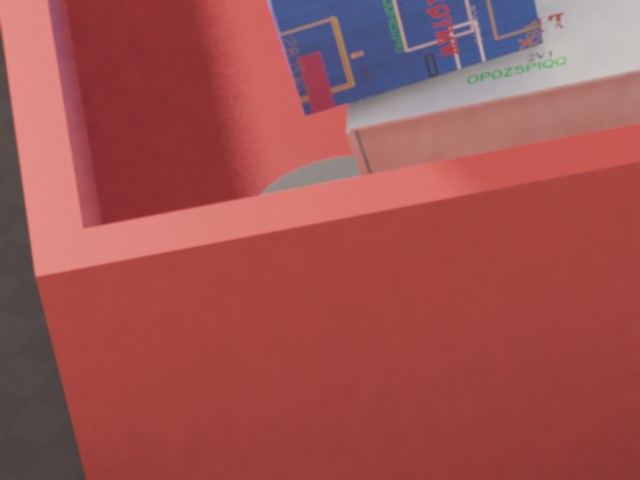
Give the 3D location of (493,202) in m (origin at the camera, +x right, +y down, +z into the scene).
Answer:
(0.039, -0.008, 0.587)

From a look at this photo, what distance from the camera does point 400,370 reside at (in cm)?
62.2

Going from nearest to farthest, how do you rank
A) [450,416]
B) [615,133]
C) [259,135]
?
[615,133] < [450,416] < [259,135]

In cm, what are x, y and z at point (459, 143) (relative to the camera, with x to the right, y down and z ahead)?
(3.5, -2.4, 66.4)

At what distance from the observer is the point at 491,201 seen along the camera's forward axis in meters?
0.59

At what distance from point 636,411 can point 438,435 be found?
5.0 centimetres

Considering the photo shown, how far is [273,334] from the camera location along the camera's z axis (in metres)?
0.61

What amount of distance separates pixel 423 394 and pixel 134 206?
0.16m

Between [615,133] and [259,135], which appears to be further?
[259,135]

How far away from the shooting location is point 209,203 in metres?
0.76

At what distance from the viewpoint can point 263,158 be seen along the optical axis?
2.514 ft

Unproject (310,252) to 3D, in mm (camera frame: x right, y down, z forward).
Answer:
(-2, 3, 589)

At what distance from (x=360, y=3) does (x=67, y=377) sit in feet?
0.39

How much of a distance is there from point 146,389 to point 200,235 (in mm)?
48

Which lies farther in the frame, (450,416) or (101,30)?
(101,30)

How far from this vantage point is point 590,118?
25.89 inches

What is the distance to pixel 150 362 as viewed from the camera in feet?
1.99

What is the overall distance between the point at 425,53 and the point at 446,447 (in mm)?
99

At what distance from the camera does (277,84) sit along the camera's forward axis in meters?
0.79

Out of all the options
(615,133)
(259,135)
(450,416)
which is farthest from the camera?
(259,135)

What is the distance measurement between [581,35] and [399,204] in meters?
0.10

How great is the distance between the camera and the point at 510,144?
664mm

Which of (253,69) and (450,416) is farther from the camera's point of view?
(253,69)
